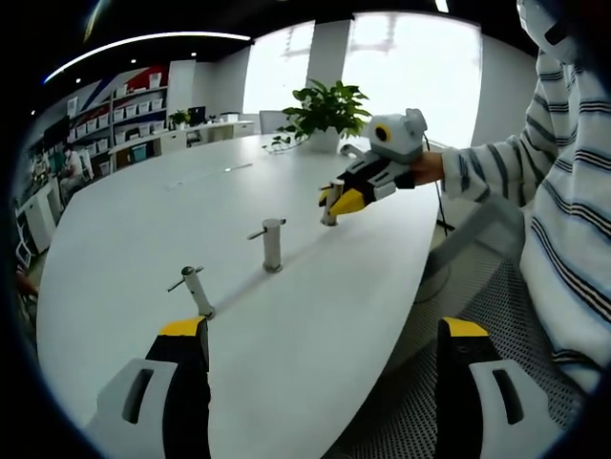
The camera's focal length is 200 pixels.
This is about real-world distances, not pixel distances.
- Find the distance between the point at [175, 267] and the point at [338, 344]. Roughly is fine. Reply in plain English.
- Close to 0.22 m.
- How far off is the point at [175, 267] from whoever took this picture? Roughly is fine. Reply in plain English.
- Estimated at 0.22 m.
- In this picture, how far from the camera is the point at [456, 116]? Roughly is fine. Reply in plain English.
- The point at [456, 116] sits about 1.61 m away.
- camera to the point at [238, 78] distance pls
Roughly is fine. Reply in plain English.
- It's 3.25 m away.
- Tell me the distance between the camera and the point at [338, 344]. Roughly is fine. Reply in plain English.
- Approximately 0.17 m.
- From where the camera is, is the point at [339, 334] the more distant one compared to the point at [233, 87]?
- No
